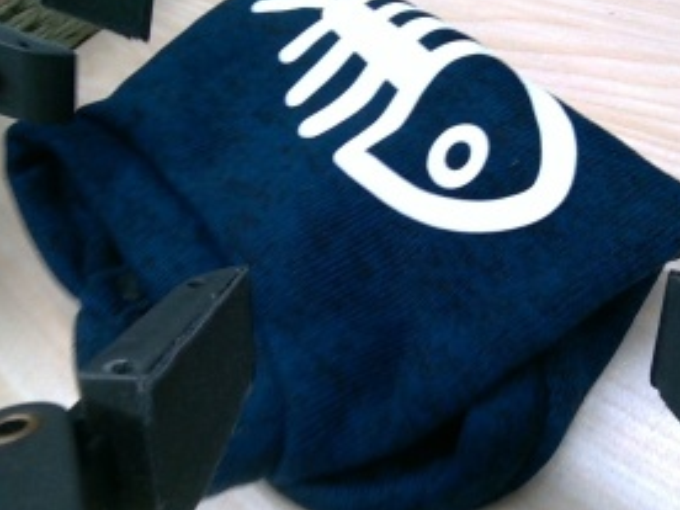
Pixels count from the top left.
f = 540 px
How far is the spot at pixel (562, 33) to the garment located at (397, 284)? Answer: The vector from the spot at pixel (562, 33) to the garment located at (397, 284) has a length of 167 millimetres.
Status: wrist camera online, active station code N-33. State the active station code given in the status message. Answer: N-33
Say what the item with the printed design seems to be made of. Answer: It seems to be made of woven or ribbed fabric.
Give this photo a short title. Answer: Fish-bone print on blue cloth
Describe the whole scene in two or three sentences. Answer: A dark blue piece of fabric with a white fish-skeleton print lies bunched on a pale surface with a wood-grain look. Black gripper parts reach into view from the left and right edges. A bit of something woven or straw-like shows in the top-left corner.
